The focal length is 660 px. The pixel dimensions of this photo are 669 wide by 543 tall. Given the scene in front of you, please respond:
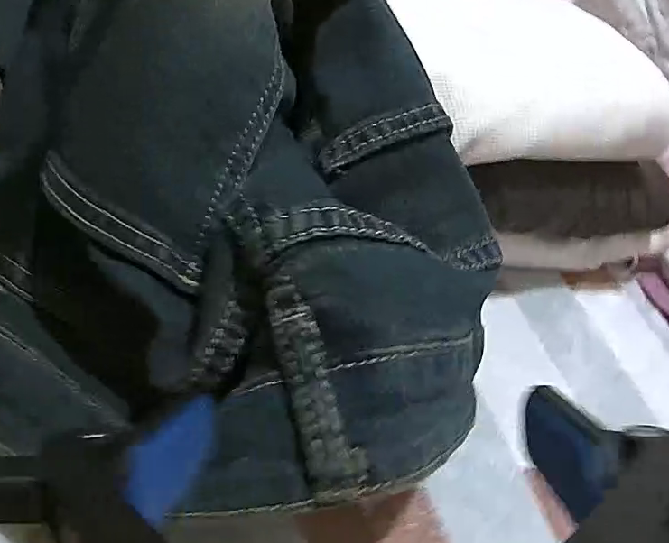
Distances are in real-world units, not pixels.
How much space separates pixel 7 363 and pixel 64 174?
0.241 ft

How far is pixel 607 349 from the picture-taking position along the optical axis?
44.7 cm

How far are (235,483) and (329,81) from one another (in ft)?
0.508

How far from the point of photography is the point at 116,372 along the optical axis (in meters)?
0.233

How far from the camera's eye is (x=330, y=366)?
0.624 feet

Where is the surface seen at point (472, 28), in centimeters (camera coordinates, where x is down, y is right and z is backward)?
(-14.6, 8.3, -38.4)

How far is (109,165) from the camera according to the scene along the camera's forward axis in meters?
0.232

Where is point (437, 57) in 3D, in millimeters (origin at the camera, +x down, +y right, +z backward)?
(-116, 55, -351)

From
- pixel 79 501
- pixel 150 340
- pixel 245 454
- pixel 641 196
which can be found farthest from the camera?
pixel 641 196

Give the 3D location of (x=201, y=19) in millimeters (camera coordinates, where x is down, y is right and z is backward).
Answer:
(-92, -49, -232)

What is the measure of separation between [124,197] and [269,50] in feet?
0.250

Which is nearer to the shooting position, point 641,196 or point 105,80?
point 105,80

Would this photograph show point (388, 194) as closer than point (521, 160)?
Yes

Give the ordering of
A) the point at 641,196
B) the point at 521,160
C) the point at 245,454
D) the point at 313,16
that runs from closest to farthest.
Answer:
the point at 245,454 → the point at 313,16 → the point at 521,160 → the point at 641,196

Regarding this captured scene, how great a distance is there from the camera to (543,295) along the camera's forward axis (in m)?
0.467

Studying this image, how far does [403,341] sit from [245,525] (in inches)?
4.78

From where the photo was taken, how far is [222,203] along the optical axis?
0.733 feet

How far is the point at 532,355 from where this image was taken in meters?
0.414

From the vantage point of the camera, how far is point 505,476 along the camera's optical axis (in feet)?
1.093

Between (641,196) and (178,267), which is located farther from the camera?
(641,196)

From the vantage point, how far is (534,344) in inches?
16.61

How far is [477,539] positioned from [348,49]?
22.8cm

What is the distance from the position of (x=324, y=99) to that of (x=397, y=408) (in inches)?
4.86
